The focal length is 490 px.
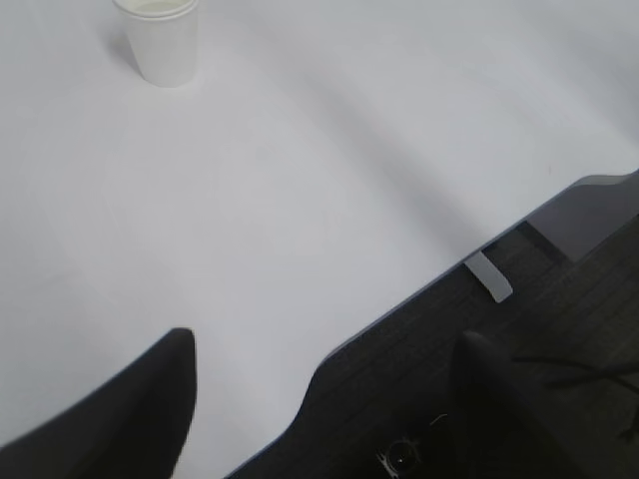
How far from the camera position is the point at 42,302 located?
1.100 feet

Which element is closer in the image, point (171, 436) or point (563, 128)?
point (171, 436)

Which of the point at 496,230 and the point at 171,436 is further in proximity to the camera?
the point at 496,230

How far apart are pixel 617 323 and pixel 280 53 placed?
1.256 metres

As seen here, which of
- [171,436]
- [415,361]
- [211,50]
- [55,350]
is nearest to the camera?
[171,436]

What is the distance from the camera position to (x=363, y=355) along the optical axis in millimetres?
1173

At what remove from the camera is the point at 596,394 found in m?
1.172

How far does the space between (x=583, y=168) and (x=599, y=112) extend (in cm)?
8.7

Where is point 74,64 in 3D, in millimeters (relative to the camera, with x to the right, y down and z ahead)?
(-224, -145, 453)

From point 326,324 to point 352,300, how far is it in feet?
0.091

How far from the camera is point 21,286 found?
339 millimetres

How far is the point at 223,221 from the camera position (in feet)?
1.263

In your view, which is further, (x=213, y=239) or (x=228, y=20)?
(x=228, y=20)

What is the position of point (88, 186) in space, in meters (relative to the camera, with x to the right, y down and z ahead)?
(-0.181, -0.029, 0.387)

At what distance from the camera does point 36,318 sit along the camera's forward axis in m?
0.329

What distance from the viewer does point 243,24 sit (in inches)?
20.11

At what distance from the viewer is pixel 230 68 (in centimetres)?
47.5

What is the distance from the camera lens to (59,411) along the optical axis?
0.989ft

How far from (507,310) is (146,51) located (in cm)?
114.7

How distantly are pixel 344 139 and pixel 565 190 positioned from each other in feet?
0.683

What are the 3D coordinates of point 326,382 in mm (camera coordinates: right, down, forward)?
(17, 365, 1125)

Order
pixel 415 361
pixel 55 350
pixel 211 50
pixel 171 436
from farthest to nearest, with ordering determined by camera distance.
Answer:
pixel 415 361 → pixel 211 50 → pixel 55 350 → pixel 171 436

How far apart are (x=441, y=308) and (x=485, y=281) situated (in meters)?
0.154
